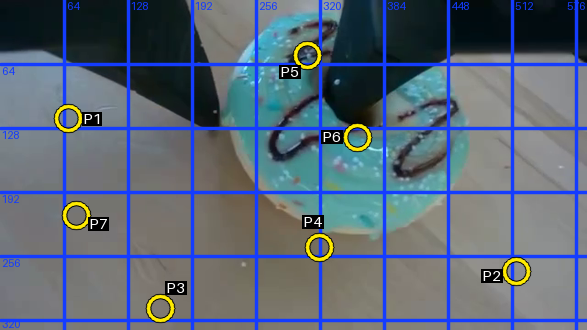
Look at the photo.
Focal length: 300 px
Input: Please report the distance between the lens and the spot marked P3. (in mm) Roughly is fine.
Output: 73
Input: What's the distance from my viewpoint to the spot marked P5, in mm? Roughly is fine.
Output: 93
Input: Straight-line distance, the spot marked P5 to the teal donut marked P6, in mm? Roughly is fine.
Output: 31
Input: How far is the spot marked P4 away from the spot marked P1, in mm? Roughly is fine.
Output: 86
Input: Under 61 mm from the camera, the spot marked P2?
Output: no
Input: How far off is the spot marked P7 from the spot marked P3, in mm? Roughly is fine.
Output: 33
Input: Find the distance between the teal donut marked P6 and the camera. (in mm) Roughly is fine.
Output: 85
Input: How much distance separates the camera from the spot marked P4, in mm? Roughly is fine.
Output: 92
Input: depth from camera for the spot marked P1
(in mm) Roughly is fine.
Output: 90
